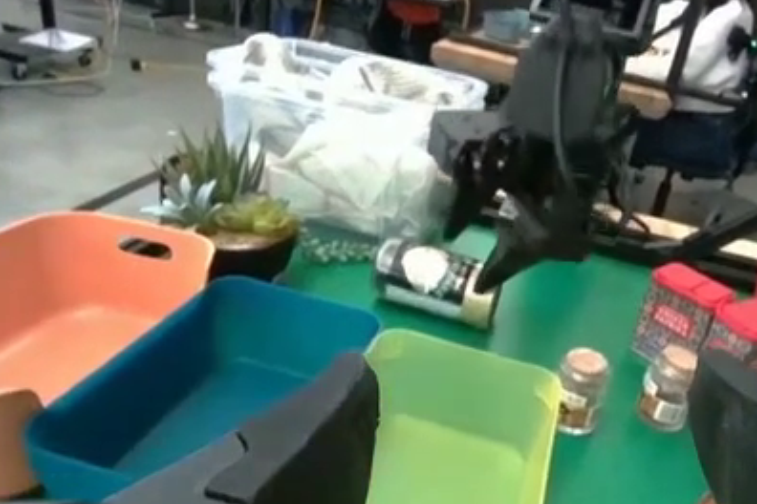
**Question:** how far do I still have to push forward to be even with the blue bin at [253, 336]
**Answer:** Approx. 0.317 metres

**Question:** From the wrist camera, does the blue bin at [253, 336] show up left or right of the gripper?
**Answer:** Left

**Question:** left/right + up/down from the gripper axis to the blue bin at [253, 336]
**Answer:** Left 0.174 metres / down 0.143 metres

